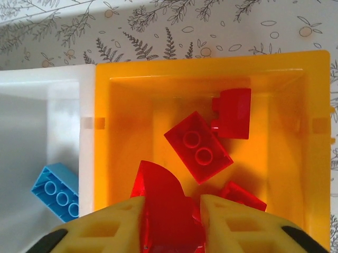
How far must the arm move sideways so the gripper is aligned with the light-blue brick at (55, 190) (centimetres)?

10.8 centimetres left

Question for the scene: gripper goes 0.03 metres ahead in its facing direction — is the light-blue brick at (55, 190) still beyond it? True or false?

True

